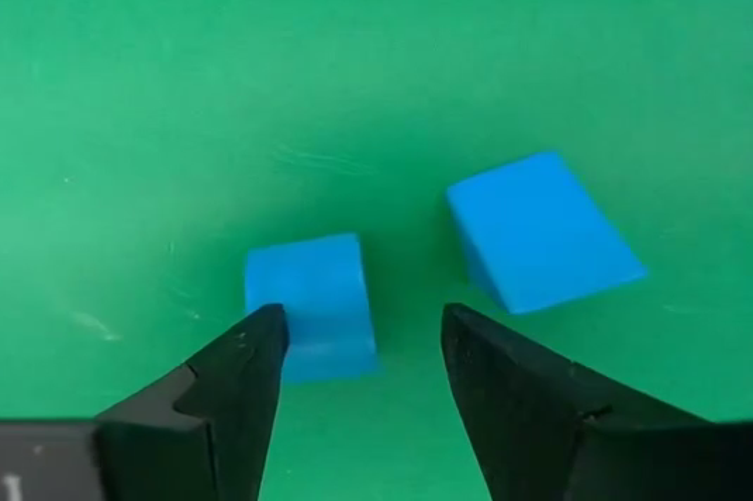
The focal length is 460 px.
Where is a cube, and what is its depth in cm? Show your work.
Position in the image: (313, 303)
Endpoints: (297, 242), (319, 379)
Span in the image = √((319 − 297)² + (379 − 242)²) = 139 px
Actual span ≈ 3.1 cm
Depth = focal length × actual span ÷ span in the image = 460 × 3.1 ÷ 139 = 10.3 cm
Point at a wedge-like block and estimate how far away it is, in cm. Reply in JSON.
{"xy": [541, 232], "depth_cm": 9.2}
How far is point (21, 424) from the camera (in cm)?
3.5
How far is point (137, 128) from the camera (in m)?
0.113
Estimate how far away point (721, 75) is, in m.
0.104
